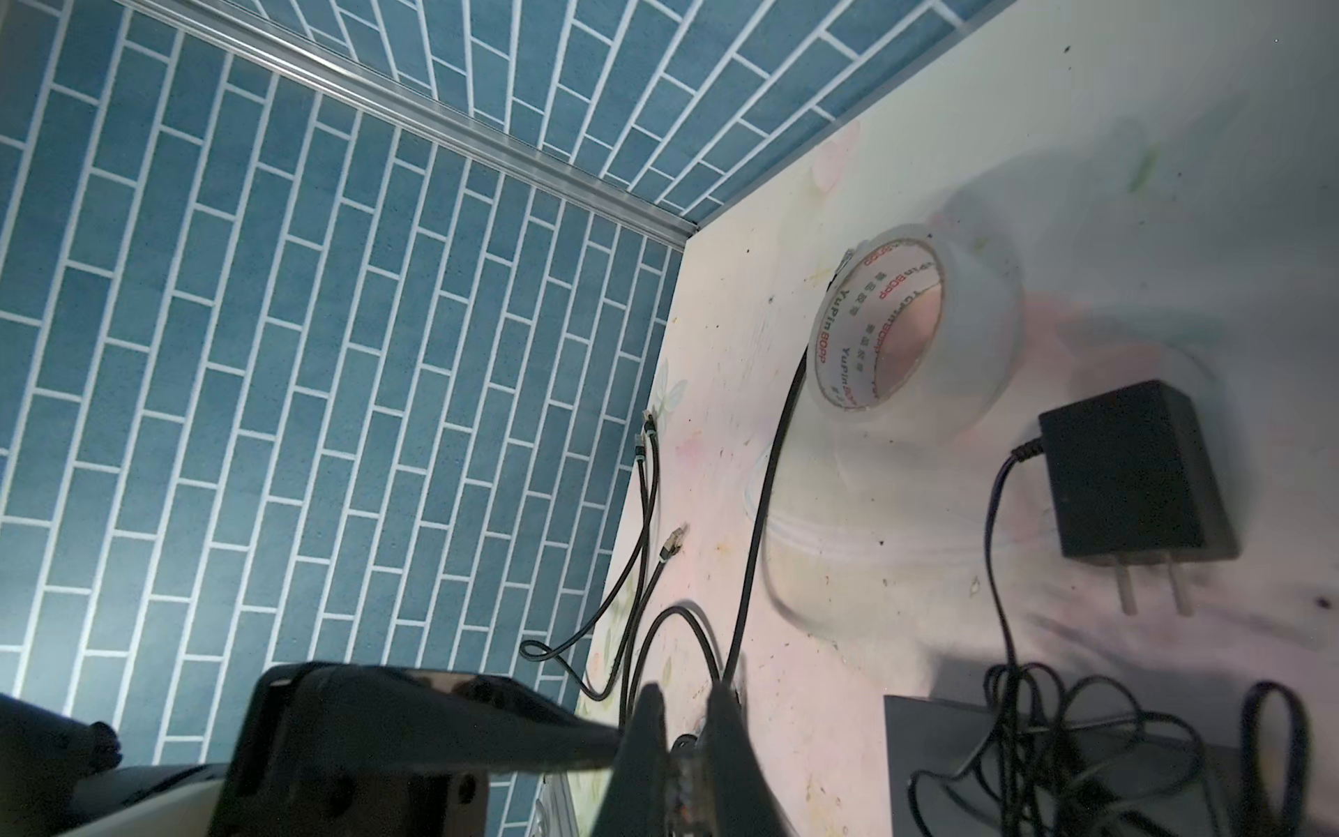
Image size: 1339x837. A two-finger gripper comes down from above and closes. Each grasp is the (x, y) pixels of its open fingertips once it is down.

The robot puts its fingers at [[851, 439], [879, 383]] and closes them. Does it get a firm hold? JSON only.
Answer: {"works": true}

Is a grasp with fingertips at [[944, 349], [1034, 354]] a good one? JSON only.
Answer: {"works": true}

